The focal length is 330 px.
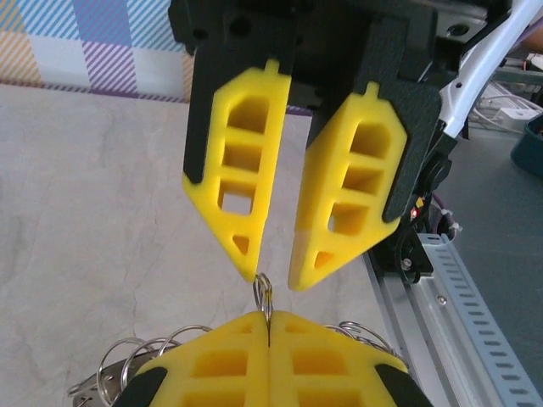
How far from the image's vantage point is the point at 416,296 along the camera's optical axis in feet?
1.196

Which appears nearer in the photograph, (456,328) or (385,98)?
(385,98)

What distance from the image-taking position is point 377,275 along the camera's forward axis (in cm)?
38.0

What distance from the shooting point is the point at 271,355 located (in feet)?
0.220

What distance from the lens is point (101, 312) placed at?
0.995ft

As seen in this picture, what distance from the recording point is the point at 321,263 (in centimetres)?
10.2

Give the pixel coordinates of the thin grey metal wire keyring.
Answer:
(265, 295)

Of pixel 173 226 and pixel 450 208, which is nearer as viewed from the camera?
pixel 173 226

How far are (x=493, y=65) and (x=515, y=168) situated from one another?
38.2 cm

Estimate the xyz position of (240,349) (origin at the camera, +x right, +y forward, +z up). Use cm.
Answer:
(-0.6, 7.1, -3.1)

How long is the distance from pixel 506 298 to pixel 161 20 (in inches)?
25.65

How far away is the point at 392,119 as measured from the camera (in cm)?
9.1

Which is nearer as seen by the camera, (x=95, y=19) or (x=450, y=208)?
(x=450, y=208)

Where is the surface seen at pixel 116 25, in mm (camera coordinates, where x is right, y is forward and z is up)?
(-260, 572, 311)

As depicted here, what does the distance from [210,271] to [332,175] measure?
0.921 feet

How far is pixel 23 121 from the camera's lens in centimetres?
50.8

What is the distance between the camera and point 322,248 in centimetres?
9.9

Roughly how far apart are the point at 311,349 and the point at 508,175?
2.147 ft
